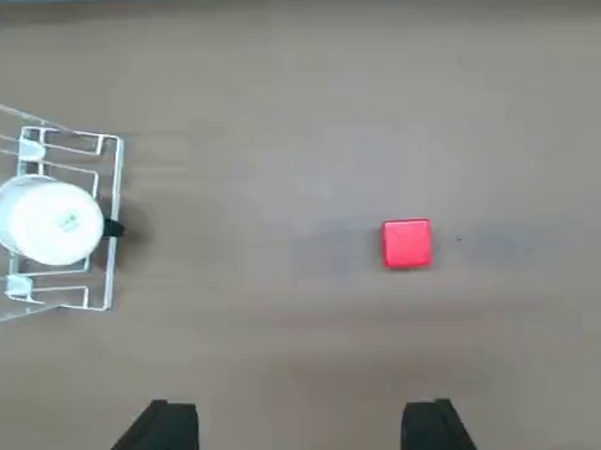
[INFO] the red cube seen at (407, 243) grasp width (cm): 5
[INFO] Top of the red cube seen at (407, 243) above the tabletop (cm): 10
